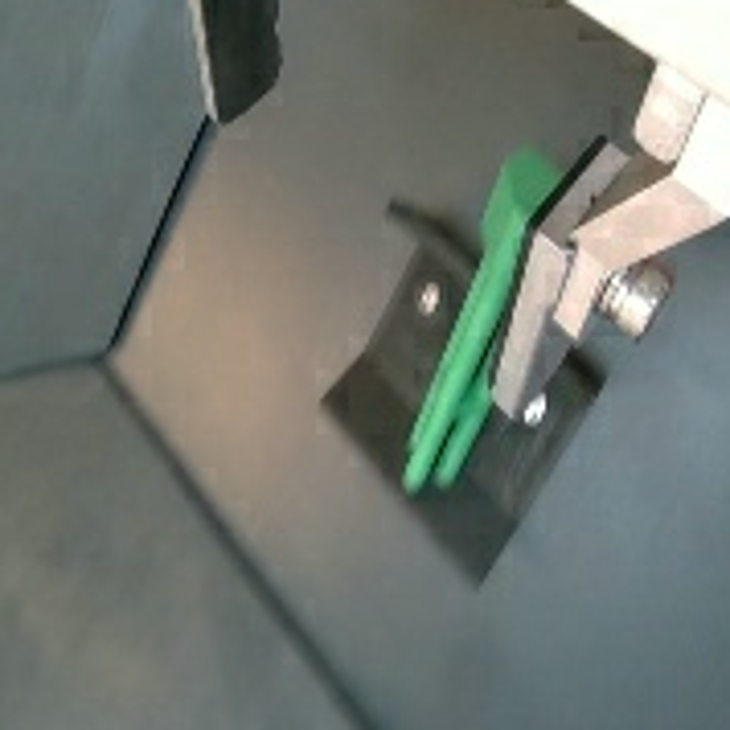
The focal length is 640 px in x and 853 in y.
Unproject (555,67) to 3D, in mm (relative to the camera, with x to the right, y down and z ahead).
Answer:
(105, -123, 353)

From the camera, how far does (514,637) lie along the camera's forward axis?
0.38 meters

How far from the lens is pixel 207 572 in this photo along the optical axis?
442 millimetres

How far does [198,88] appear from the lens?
43.2 centimetres

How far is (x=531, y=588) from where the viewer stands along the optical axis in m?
0.37

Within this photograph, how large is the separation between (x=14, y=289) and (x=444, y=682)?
0.36m

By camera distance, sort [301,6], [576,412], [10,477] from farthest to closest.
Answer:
[10,477] → [301,6] → [576,412]

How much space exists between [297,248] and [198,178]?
91mm

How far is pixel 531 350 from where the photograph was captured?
0.400 feet

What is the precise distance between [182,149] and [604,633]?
355mm

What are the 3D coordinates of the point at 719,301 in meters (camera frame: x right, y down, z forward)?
(0.179, -0.024, 0.328)

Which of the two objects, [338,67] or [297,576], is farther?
[297,576]

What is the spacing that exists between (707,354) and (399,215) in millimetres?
166

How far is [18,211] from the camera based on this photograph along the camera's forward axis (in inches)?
17.26

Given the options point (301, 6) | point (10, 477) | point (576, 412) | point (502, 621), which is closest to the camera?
point (576, 412)

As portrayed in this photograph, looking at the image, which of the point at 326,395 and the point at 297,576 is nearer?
the point at 326,395

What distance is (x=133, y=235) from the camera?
0.46 m

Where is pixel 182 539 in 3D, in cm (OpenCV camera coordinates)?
(-12.9, 9.2, 45.0)

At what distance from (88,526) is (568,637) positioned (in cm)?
32.1

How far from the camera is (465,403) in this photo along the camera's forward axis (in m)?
0.33

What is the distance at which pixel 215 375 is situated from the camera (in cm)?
45.7

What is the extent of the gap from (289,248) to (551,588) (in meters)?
0.23

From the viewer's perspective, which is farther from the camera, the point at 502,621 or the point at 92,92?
the point at 92,92
